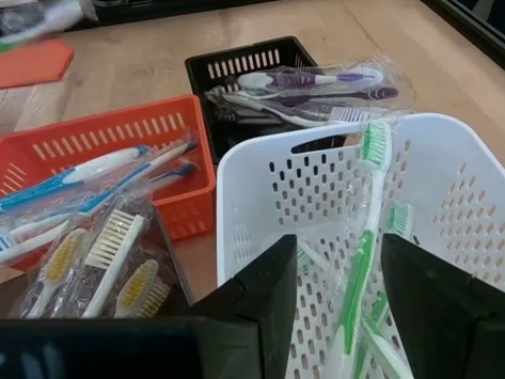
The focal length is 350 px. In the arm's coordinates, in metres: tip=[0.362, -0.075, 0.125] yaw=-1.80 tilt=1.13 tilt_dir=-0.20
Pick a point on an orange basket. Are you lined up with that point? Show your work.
Orange basket: pixel (33, 154)
Spot straight below the gripper: (336, 336)
Offset right in the picture ≈ -0.231 m
Offset up in the picture ≈ 0.144 m
Picture right, in the arm's axes = (cos(yaw), sin(yaw)) = (cos(-1.80), sin(-1.80)) = (-0.227, -0.974)
Picture up, in the arm's axes = (-sin(yaw), cos(yaw)) = (0.974, -0.227)
Move = offset right × picture right + offset up × picture up = -0.231 × (-0.227, -0.974) + 0.144 × (0.974, -0.227) = (0.193, 0.192) m
Target = tip + move = (0.362, -0.075) + (0.193, 0.192) = (0.555, 0.117) m
Length of the move = √(0.193² + 0.192²) = 0.272 m
Lined up (within 0.02 m)? 0.272 ≥ 0.02, so no
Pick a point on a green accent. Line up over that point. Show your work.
Green accent: pixel (361, 265)
Spot straight below the gripper: (336, 336)
Offset right in the picture ≈ 0.014 m
Offset up in the picture ≈ 0.031 m
Picture right, in the arm's axes = (cos(yaw), sin(yaw)) = (cos(-1.80), sin(-1.80)) = (-0.227, -0.974)
Picture up, in the arm's axes = (-sin(yaw), cos(yaw)) = (0.974, -0.227)
Move = offset right × picture right + offset up × picture up = 0.014 × (-0.227, -0.974) + 0.031 × (0.974, -0.227) = (0.027, -0.021) m
Target = tip + move = (0.362, -0.075) + (0.027, -0.021) = (0.389, -0.096) m
Length of the move = √(0.027² + (-0.021)²) = 0.034 m
Already lined up (within 0.02 m)? 0.034 ≥ 0.02, so no
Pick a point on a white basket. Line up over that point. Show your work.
White basket: pixel (479, 227)
Spot straight below the gripper: (336, 336)
Offset right in the picture ≈ 0.086 m
Offset up in the picture ≈ 0.059 m
Picture right, in the arm's axes = (cos(yaw), sin(yaw)) = (cos(-1.80), sin(-1.80)) = (-0.227, -0.974)
Picture up, in the arm's axes = (-sin(yaw), cos(yaw)) = (0.974, -0.227)
Move = offset right × picture right + offset up × picture up = 0.086 × (-0.227, -0.974) + 0.059 × (0.974, -0.227) = (0.038, -0.097) m
Target = tip + move = (0.362, -0.075) + (0.038, -0.097) = (0.400, -0.172) m
Length of the move = √(0.038² + (-0.097)²) = 0.104 m
Already lined up (within 0.02 m)? 0.104 ≥ 0.02, so no
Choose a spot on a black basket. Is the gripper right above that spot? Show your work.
Black basket: pixel (214, 68)
Spot straight below the gripper: (336, 336)
Offset right in the picture ≈ -0.105 m
Offset up in the picture ≈ 0.258 m
Picture right, in the arm's axes = (cos(yaw), sin(yaw)) = (cos(-1.80), sin(-1.80)) = (-0.227, -0.974)
Picture up, in the arm's axes = (-sin(yaw), cos(yaw)) = (0.974, -0.227)
Move = offset right × picture right + offset up × picture up = -0.105 × (-0.227, -0.974) + 0.258 × (0.974, -0.227) = (0.275, 0.044) m
Target = tip + move = (0.362, -0.075) + (0.275, 0.044) = (0.637, -0.031) m
Length of the move = √(0.275² + 0.044²) = 0.278 m
Lined up (within 0.02 m)? 0.278 ≥ 0.02, so no
